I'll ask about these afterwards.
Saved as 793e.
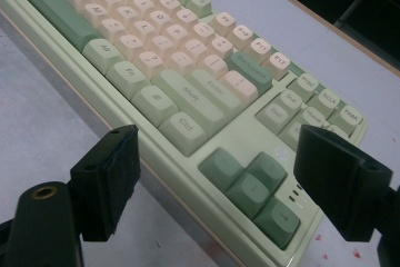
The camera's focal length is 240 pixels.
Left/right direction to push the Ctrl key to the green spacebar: left.
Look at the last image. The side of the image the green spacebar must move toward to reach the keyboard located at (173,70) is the right.
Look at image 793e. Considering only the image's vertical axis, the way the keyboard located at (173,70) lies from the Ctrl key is up.
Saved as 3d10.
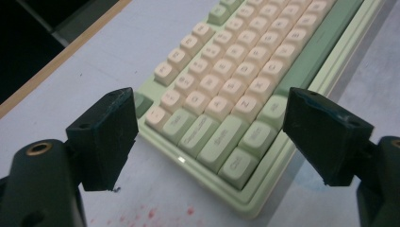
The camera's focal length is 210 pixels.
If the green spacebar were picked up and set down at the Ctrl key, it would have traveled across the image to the left.
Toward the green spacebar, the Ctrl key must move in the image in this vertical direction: up.
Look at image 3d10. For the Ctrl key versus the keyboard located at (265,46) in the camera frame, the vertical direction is down.
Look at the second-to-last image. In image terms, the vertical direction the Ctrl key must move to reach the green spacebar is up.
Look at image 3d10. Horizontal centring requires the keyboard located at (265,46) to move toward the left.
